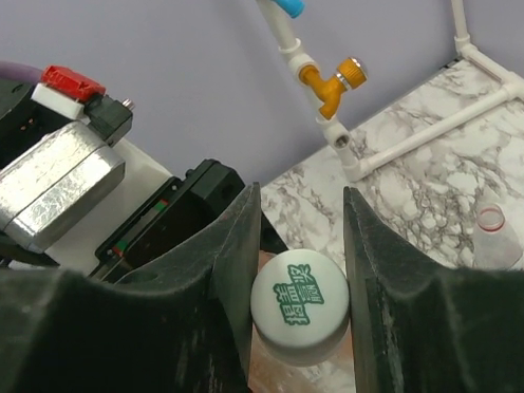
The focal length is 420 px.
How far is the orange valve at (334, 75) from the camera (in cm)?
54.1
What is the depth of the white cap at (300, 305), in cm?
10.8
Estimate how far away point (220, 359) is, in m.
0.090
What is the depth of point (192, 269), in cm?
8.4
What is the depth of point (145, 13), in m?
0.638
